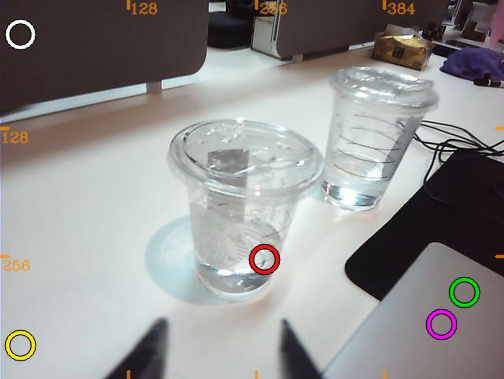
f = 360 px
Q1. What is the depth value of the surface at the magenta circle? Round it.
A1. approx. 0.23 m

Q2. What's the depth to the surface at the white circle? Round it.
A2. approx. 0.39 m

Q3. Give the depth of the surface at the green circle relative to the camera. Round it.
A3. approx. 0.26 m

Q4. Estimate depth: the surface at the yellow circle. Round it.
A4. approx. 0.21 m

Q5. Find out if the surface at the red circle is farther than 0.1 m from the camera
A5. yep

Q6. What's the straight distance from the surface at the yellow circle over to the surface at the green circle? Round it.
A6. approx. 0.30 m

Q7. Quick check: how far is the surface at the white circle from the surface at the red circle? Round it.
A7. approx. 0.37 m

